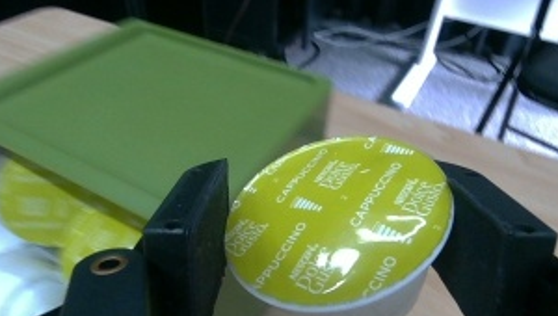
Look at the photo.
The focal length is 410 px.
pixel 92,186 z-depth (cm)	14.3
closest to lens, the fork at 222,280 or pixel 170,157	Not in this picture.
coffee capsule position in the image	339,220
